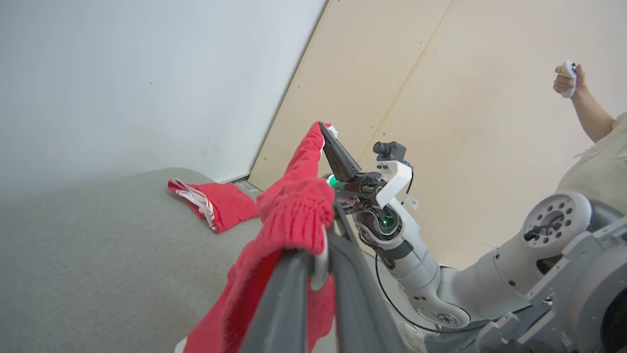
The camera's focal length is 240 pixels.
> Which of the spot at [118, 112] or the spot at [385, 101] is the shorter distance from the camera? Reply in plain English.
That would be the spot at [118, 112].
> distance from the spot at [401, 77] to the spot at [361, 105]? Reply in plain English.
0.26 metres or so.
> Find which of the spot at [219, 242] and the spot at [361, 105] lies farther from the camera. Reply in plain English.
My answer is the spot at [361, 105].
> What's the distance to the spot at [203, 136] from the camera position? Reply in plain English.
It's about 1.02 metres away.
> Any idea how far the spot at [118, 112] is from the spot at [509, 125]? Reply in plain English.
It's about 1.67 metres.
> What distance is the spot at [401, 77] from the camera at? Reply in plain English.
1.29 metres, roughly.
> Quick one: depth of the spot at [509, 125]? Reply in plain English.
1.22 metres, roughly.
> How far would I have to move to get from the spot at [203, 136] to the spot at [385, 101] in a straight line? Reply in plain English.
Close to 0.99 metres.
